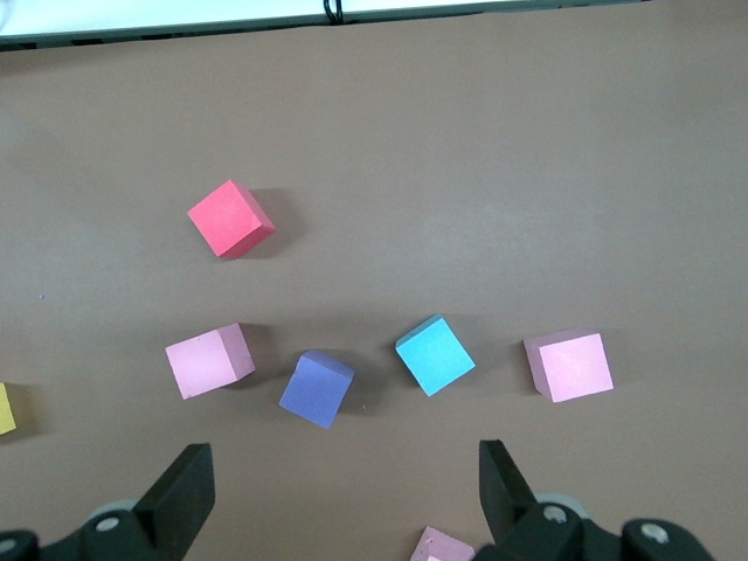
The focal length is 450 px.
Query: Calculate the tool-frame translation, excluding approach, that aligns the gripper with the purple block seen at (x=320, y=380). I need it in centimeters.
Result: Left: 4.4 centimeters, down: 7.8 centimeters.
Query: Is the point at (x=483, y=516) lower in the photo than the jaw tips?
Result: Yes.
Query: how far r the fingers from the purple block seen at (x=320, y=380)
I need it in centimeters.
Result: 31.4 centimeters.
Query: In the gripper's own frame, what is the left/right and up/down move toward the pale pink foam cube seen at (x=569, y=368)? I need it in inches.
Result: Right: 8.2 inches, down: 2.4 inches.
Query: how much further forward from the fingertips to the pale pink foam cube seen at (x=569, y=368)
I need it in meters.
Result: 0.284 meters.
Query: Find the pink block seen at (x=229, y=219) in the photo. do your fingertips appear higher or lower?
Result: Lower.
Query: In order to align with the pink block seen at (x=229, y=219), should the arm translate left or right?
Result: Left.
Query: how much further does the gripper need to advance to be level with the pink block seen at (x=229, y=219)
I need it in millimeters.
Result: 325 millimeters.
